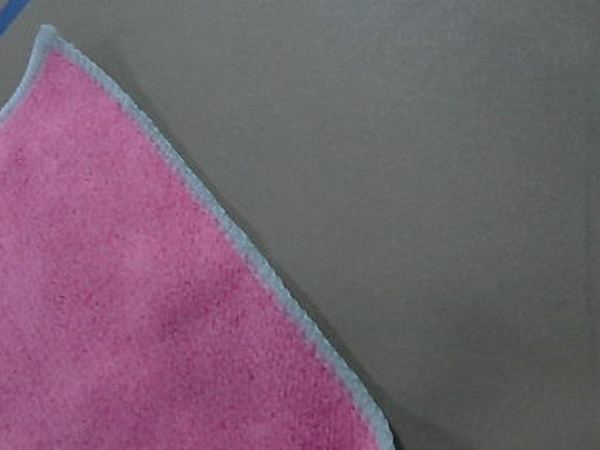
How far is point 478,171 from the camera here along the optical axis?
7.79 inches

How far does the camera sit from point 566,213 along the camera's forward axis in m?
0.186

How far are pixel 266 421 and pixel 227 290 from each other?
0.041 metres

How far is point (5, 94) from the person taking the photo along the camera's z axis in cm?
28.6

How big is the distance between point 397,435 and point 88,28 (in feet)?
0.616

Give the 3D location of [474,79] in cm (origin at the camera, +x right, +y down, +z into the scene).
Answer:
(5.0, -4.2, 20.3)

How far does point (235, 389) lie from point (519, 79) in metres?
0.121

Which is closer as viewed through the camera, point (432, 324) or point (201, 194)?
point (432, 324)

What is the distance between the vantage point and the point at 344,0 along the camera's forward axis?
226 millimetres

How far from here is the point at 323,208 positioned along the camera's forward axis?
0.708 ft

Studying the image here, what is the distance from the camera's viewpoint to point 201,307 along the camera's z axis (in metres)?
0.223

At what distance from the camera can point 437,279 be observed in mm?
198

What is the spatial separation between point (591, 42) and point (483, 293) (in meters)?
0.074

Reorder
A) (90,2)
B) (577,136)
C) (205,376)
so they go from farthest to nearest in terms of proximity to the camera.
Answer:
(90,2)
(205,376)
(577,136)

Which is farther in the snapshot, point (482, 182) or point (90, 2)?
point (90, 2)

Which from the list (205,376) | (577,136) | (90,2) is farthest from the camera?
(90,2)

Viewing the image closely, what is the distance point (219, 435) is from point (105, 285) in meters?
0.065

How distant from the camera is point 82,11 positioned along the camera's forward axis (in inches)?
10.81

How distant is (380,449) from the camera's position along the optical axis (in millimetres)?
191

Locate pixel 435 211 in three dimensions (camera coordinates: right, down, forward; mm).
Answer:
(38, -4, 201)

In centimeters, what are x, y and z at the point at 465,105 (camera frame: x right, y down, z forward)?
(4.7, -3.4, 20.3)

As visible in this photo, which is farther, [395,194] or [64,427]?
[64,427]

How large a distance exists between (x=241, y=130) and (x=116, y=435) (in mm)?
105
